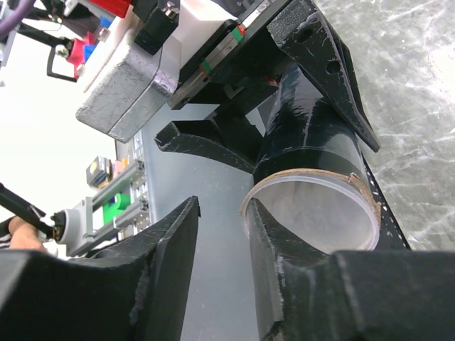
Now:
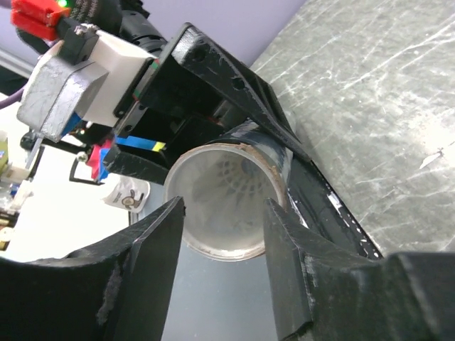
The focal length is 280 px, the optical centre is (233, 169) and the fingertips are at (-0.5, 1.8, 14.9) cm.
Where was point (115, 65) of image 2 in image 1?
[188, 32]
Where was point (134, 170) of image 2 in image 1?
[188, 147]
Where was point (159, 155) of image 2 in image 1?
[213, 126]
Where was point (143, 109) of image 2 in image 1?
[206, 80]
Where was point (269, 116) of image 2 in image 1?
[353, 105]
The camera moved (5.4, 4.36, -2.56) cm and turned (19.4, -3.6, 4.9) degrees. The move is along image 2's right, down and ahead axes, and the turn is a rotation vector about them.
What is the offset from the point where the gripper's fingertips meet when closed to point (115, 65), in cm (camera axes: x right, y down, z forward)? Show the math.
Match in image 1: (188, 32)
Lens distortion: small
With the camera's turn undone = (188, 32) rotated by (-19.4, 3.6, -4.9) degrees = (203, 140)
Disparity in x = 203 - 115 = 88 px
Pixels from centre = 203 - 233 = -30 px
Depth = (focal length × move right - pixels from centre × move ahead) / disparity = (280 × 5.4 - (-30) × (-2.56)) / 88 = (1512 - 76.8) / 88 = 1435.2 / 88 = 16.3 cm
Right of the camera = (x - centre x) × depth / focal length = (115 - 233) × 16.3 / 280 = -6.9 cm
Down from the camera = (y - centre y) × depth / focal length = (65 - 169) × 16.3 / 280 = -6.1 cm
From the fingertips = (right, down, depth) - fingertips = (-6.9, -6.1, 16.3) - (-0.5, 1.8, 14.9) = (-6.4, -7.9, 1.4) cm
Between the fingers? no
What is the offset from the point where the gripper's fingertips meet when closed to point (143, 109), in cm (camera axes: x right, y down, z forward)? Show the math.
Match in image 1: (206, 80)
Lens distortion: small
With the camera's turn undone = (206, 80) rotated by (-19.4, 3.6, -4.9) degrees = (221, 179)
Disparity in x = 221 - 143 = 78 px
Pixels from centre = 221 - 233 = -12 px
Depth = (focal length × move right - pixels from centre × move ahead) / disparity = (280 × 5.4 - (-12) × (-2.56)) / 78 = (1512 - 30.72) / 78 = 1481.28 / 78 = 19.0 cm
Right of the camera = (x - centre x) × depth / focal length = (143 - 233) × 19.0 / 280 = -6.1 cm
Down from the camera = (y - centre y) × depth / focal length = (109 - 169) × 19.0 / 280 = -4.1 cm
From the fingertips = (right, down, depth) - fingertips = (-6.1, -4.1, 19.0) - (-0.5, 1.8, 14.9) = (-5.6, -5.9, 4.1) cm
Between the fingers? no
